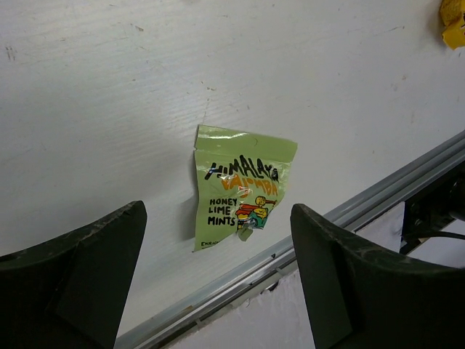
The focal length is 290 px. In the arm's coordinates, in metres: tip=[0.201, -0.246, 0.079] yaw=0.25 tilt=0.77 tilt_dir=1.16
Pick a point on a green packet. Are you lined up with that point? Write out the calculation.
Green packet: pixel (243, 166)
Going straight down, the gripper lands at: (173, 177)
Gap right in the picture ≈ 0.052 m
Gap up in the picture ≈ 0.003 m
Picture right, in the arm's axes = (cos(yaw), sin(yaw)) = (cos(0.25), sin(0.25)) = (0.969, 0.247)
Picture up, in the arm's axes = (-sin(yaw), cos(yaw)) = (-0.247, 0.969)
Move = gap right × picture right + gap up × picture up = 0.052 × (0.969, 0.247) + 0.003 × (-0.247, 0.969) = (0.050, 0.016) m
New position = tip + move = (0.201, -0.246) + (0.050, 0.016) = (0.251, -0.230) m
Length of the move = √(0.050² + 0.016²) = 0.052 m
Lined up (within 0.02 m)? 0.052 ≥ 0.02, so no
